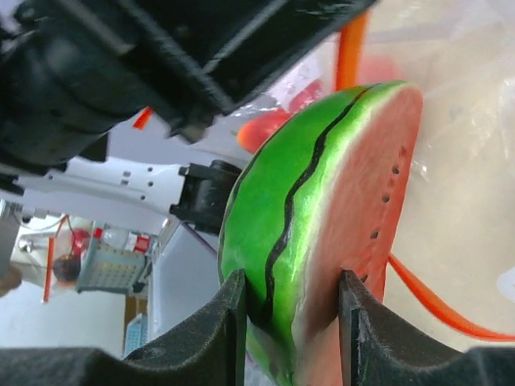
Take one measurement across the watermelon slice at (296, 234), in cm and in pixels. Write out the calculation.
Real size ≈ 7.6 cm
Edges: (225, 220), (387, 254)
Size in the image = √((387 - 225)² + (254 - 220)²) = 166 px
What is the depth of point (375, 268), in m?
0.17
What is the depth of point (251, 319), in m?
0.14
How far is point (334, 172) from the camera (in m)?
0.13
